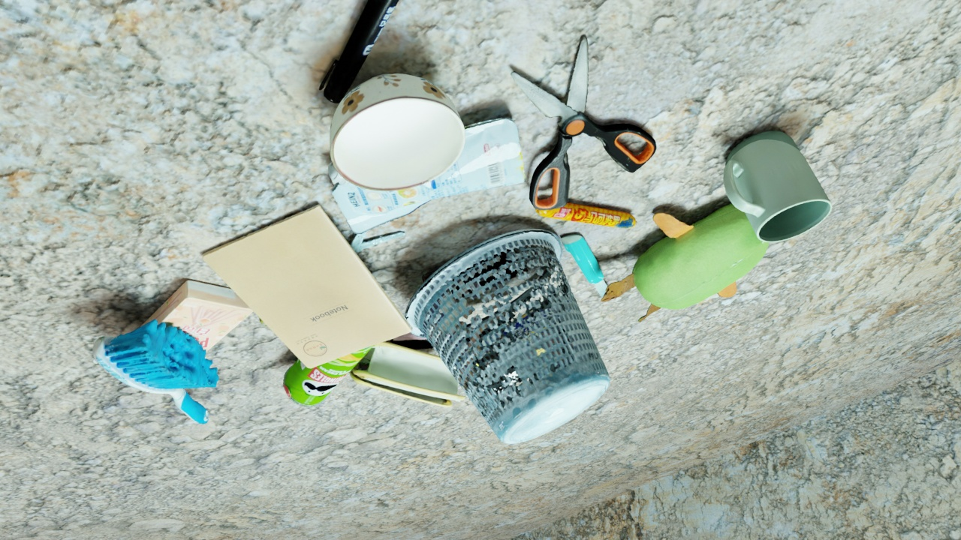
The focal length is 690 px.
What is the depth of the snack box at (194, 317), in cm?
83.0
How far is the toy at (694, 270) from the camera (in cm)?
93.9
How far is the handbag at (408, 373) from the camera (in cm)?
103.1
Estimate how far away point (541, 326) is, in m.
1.052
